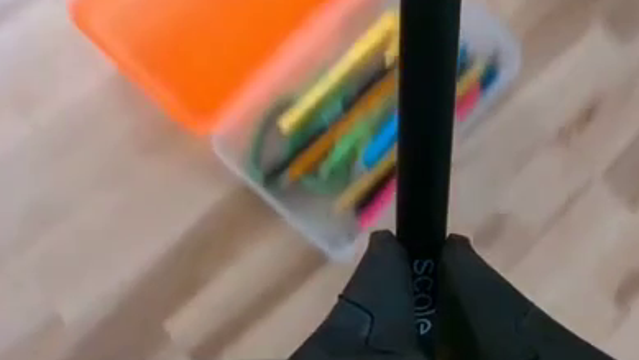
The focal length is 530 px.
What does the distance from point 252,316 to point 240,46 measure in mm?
205

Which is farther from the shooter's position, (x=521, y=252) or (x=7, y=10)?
(x=7, y=10)

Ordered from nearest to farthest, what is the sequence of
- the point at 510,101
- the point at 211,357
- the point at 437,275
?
the point at 437,275 → the point at 211,357 → the point at 510,101

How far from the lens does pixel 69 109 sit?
1.391 ft

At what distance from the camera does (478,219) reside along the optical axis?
40.0cm

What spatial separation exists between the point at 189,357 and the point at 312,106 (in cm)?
19.9

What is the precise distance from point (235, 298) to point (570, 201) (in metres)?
0.267

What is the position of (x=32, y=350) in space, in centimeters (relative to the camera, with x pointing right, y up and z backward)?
(-19.5, -11.7, -39.0)

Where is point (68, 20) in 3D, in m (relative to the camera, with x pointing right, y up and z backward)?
(-0.194, 0.125, -0.438)

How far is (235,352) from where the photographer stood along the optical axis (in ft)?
1.267

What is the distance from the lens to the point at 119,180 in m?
0.413

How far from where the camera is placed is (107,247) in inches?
15.87

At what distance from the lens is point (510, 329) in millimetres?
65

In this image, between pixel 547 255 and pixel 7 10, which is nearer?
pixel 547 255

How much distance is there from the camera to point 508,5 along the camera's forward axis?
436 millimetres

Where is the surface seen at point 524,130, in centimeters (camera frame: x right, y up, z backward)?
(16.7, 4.0, -41.4)

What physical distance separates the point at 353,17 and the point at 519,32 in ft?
0.469

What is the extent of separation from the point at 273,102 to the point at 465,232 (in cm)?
17.6

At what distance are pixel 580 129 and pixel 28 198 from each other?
0.426 m

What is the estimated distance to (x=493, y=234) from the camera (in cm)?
39.8

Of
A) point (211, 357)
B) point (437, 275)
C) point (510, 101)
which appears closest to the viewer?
point (437, 275)

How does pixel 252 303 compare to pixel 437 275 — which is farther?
pixel 252 303

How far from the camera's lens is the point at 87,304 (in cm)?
39.5
